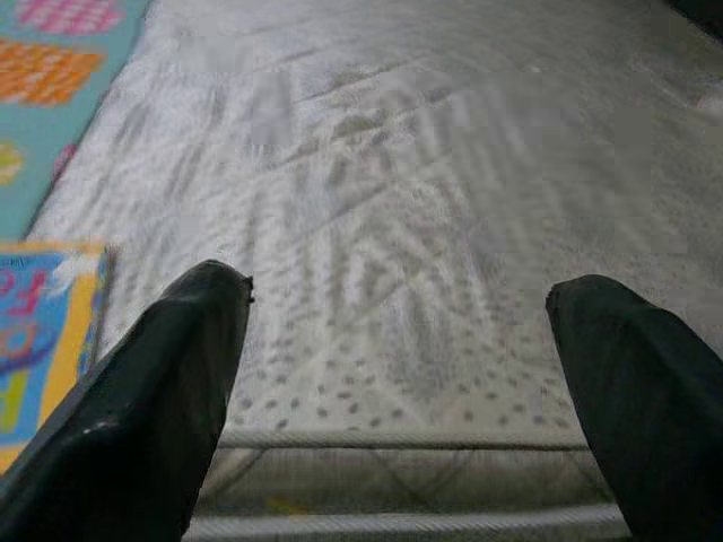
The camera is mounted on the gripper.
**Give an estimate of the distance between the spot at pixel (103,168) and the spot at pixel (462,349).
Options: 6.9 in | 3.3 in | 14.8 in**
14.8 in

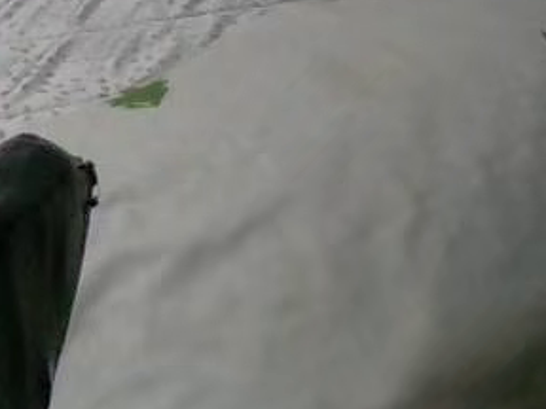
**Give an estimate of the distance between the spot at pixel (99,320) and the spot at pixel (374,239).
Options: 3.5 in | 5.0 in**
5.0 in

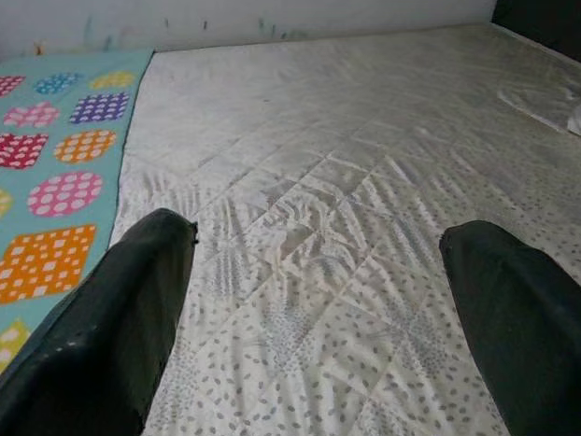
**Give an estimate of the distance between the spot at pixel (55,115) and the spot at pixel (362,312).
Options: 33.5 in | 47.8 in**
33.5 in

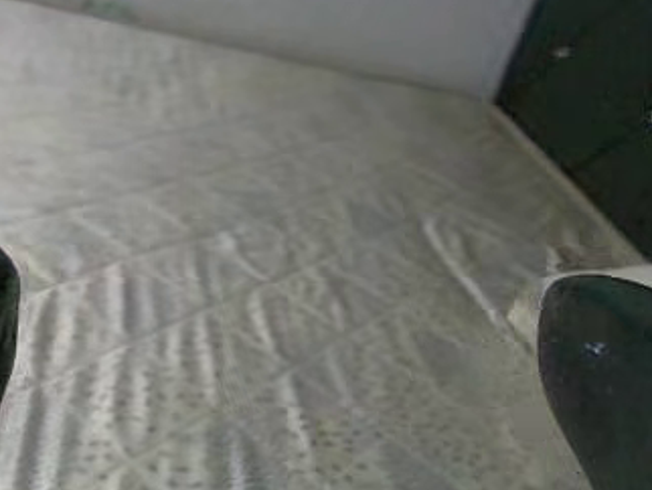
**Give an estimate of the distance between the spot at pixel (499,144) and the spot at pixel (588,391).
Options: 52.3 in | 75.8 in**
52.3 in

